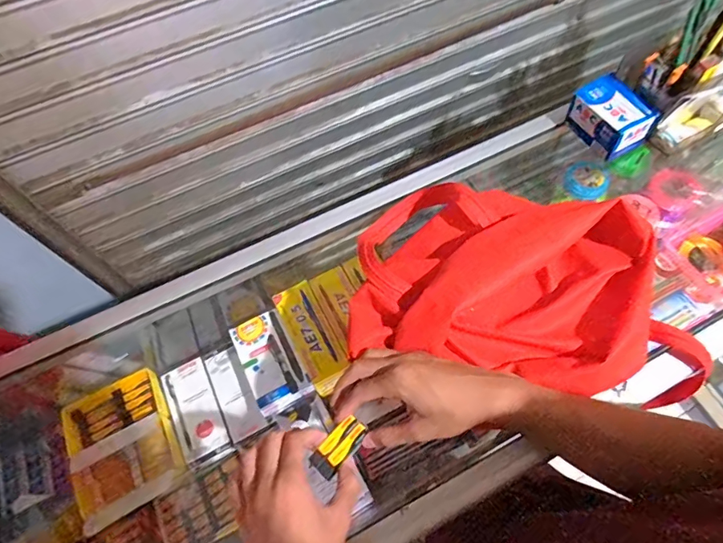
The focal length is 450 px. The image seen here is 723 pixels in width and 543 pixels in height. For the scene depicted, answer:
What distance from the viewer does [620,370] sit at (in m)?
0.418

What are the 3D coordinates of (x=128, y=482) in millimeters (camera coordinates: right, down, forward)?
(-311, 282, 614)

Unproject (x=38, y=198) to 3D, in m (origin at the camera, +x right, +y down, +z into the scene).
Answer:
(-0.523, -0.119, 0.750)

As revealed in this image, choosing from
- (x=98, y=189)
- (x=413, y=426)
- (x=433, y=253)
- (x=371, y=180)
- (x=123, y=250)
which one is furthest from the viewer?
(x=371, y=180)

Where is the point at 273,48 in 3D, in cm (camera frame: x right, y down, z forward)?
(-14.0, -35.5, 72.2)

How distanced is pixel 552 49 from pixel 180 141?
0.827m

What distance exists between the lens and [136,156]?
781 mm

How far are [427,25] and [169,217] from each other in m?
0.618

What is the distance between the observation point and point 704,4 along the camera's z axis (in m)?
0.492

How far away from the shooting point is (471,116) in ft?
3.477

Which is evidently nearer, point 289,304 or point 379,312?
point 379,312

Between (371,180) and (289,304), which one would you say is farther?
(371,180)

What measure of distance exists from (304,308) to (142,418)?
280mm

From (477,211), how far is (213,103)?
0.515 metres

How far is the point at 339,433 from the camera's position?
17.36 inches

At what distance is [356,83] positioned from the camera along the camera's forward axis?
0.856 meters

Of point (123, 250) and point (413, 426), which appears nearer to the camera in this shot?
point (413, 426)

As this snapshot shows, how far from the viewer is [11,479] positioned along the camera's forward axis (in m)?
0.640

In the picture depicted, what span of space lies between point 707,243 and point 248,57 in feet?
2.632

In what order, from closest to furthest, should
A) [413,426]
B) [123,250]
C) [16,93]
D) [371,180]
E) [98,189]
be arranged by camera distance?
[413,426]
[16,93]
[98,189]
[123,250]
[371,180]

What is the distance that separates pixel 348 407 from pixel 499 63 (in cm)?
86.3

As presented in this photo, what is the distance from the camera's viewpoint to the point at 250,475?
0.404 meters

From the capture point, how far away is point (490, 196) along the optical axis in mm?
502
